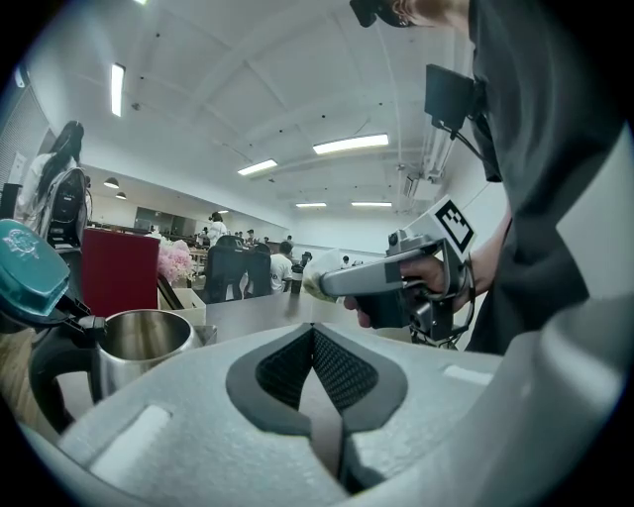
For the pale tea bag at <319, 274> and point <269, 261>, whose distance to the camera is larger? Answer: point <269, 261>
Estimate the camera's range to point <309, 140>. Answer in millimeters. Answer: 2997
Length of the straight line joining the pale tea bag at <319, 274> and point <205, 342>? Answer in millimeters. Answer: 161
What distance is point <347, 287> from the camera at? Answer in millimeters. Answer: 139
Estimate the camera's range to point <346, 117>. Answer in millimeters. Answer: 2255
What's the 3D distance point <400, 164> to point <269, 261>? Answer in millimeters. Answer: 2776
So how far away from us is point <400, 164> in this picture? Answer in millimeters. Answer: 2312
